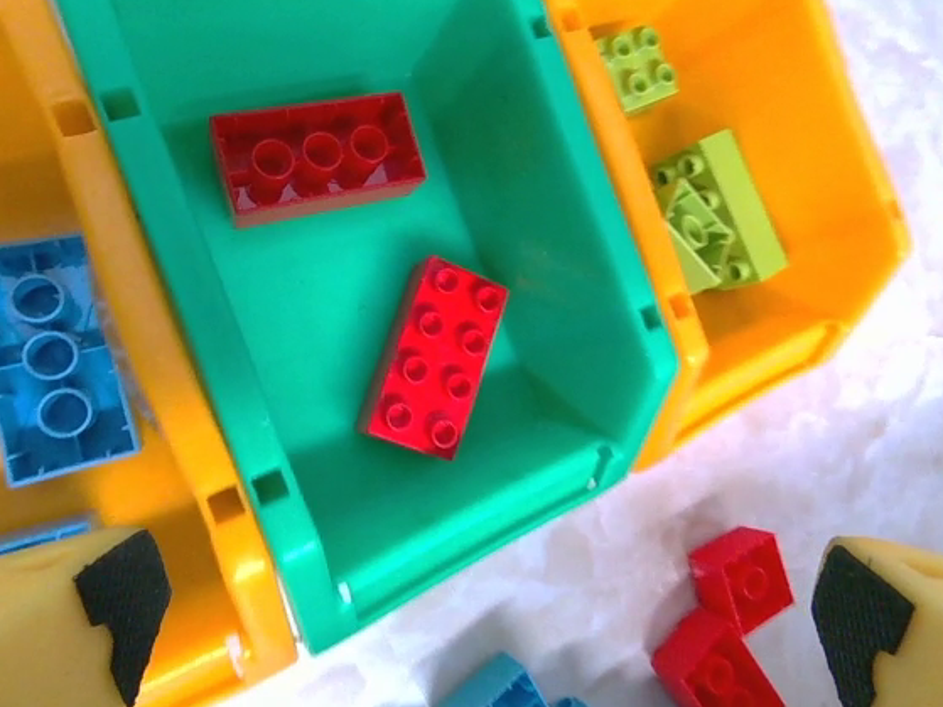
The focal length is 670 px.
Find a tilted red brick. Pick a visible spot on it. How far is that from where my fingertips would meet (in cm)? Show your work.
Where the fingertips would meet: pixel (487, 566), depth ≈ 9.4 cm
Tilted red brick: pixel (434, 356), depth ≈ 22.4 cm
Ahead = object depth − fingertip depth = 22.4 − 9.4 = 13.0 cm
Right of the fingertips ≈ -1.7 cm
Down from the fingertips ≈ -2.3 cm
Total distance = √(ahead² + right² + down²) = √(13.0² + (-1.7)² + (-2.3)²) = 13.3 cm
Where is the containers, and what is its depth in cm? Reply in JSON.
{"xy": [156, 235], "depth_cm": 14.2}
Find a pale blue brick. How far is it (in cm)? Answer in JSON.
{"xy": [46, 361], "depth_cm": 18.0}
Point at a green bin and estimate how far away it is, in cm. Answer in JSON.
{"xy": [510, 134], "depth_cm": 20.9}
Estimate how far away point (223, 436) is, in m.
0.14
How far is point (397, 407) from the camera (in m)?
0.21
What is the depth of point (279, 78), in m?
0.21
